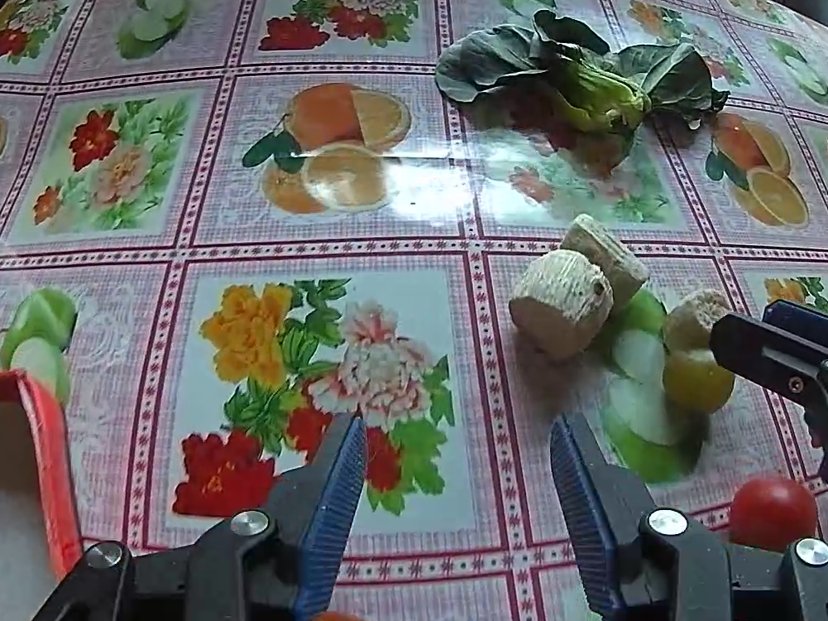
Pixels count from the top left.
Which has fewer pixel columns between it and the image's right edge: the pale chunk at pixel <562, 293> or the green fruit at pixel <696, 379>? -> the green fruit
Wiping the photo from its right edge toward its left edge, which gets reached sooner, the green fruit at pixel <696, 379> or the pale chunk? -> the green fruit
